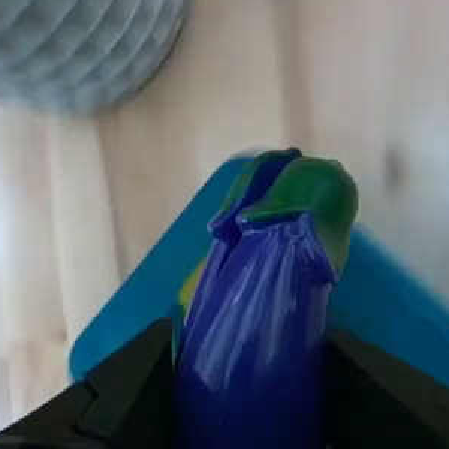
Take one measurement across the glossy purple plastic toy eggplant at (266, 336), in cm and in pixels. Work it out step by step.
True span ≈ 2.5 cm
Edge pixels: (185, 326), (321, 343)
Span in the image = √((321 - 185)² + (343 - 326)²) = 137 px
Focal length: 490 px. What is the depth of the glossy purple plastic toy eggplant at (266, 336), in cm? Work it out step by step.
Depth = focal length × true span / span in the image = 490 × 2.5 / 137 = 8.9 cm
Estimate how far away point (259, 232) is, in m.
0.087
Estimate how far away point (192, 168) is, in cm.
24.9
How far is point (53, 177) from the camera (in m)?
0.275
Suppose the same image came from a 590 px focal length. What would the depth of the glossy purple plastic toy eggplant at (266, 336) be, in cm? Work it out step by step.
Depth = focal length × true span / span in the image = 590 × 2.5 / 137 = 10.8 cm
